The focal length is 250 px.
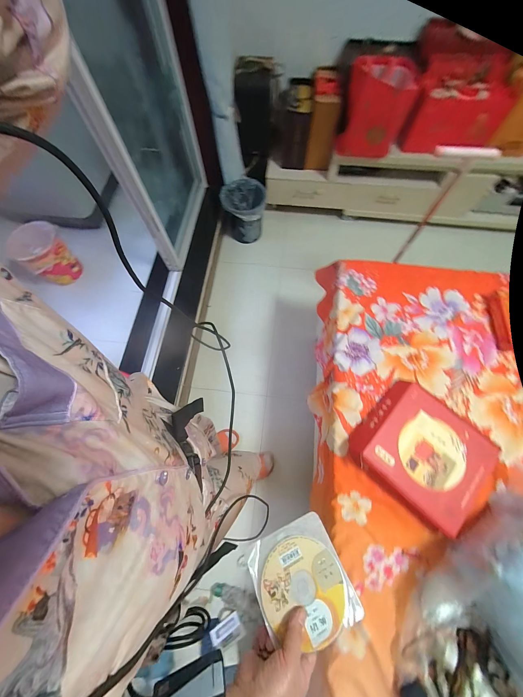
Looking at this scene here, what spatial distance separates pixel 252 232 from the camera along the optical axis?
5.235ft

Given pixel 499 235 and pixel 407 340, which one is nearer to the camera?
pixel 407 340

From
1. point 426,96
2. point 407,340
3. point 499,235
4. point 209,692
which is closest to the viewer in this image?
point 209,692

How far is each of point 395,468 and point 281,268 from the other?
1265 millimetres

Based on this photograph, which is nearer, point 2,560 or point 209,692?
point 2,560

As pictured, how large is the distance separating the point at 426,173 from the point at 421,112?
0.313 meters

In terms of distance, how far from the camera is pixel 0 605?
0.107 m

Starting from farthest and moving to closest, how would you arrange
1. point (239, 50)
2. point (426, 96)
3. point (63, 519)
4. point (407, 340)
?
point (239, 50), point (426, 96), point (407, 340), point (63, 519)

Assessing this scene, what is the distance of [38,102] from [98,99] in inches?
34.29

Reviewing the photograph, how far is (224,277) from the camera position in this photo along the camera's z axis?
5.610 feet

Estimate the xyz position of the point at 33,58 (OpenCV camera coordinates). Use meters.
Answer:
(-0.123, -0.156, 0.135)

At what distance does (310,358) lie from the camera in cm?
171.4

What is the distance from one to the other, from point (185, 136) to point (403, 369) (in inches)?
63.63

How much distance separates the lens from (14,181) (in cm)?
130.1

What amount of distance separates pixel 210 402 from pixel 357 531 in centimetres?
84.0

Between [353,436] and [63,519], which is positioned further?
[353,436]

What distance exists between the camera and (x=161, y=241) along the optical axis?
1215 millimetres

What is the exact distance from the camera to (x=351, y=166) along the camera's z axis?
1.453 meters

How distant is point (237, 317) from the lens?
1817 millimetres

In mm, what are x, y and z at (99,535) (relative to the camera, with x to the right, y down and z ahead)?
(-108, 124, 167)

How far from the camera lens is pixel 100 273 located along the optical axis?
1.631 m

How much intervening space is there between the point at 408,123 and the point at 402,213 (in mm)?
497

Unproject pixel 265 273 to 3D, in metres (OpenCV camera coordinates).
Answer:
(0.025, -0.480, 1.617)
